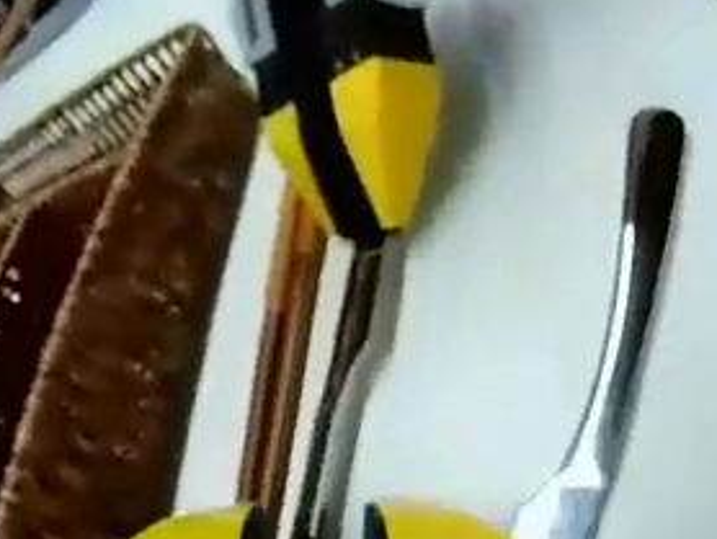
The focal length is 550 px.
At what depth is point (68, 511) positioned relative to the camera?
12.4 centimetres

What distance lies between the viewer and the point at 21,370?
0.196m

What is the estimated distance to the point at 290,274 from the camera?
0.578ft

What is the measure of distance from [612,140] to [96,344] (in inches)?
6.76

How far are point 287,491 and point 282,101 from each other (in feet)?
0.397

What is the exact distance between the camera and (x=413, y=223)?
0.174 meters

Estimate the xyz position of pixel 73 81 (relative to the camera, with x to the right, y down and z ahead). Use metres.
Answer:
(-0.292, -0.200, 0.489)

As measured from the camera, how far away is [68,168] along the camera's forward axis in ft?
1.009

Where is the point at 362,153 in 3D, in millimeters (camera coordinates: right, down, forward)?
(1, -33, 152)

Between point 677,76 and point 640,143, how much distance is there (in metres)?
0.040

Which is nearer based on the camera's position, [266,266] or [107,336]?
[107,336]

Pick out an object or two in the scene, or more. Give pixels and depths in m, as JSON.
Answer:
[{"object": "dark handle", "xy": [653, 184], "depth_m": 0.140}, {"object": "wicker tray", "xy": [52, 413], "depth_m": 0.129}, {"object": "serrated knife", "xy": [310, 529], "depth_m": 0.128}]

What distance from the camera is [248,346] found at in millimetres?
173

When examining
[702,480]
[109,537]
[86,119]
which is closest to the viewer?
[702,480]

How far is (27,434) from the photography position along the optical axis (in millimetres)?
120

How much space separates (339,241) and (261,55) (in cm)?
7.0

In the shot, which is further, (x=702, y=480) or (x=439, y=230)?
(x=439, y=230)

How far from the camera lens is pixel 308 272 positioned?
17.7cm
